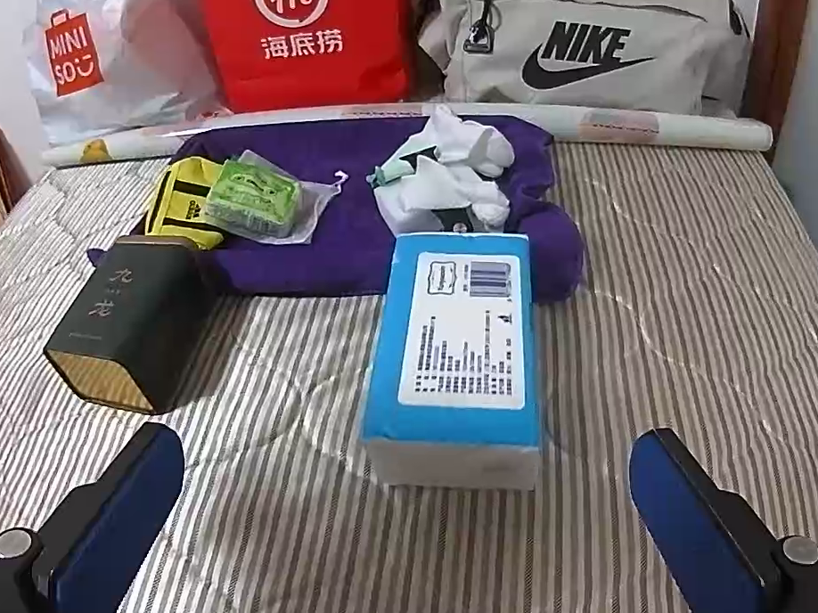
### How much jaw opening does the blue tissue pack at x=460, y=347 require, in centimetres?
8.9 cm

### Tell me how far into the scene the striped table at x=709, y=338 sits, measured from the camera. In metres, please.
0.354 m

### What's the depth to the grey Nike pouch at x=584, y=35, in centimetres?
50.4 cm

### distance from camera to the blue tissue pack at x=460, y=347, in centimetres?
29.4 cm

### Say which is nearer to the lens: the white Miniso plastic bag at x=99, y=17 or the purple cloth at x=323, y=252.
the purple cloth

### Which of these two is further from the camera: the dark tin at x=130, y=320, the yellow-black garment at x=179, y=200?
the yellow-black garment

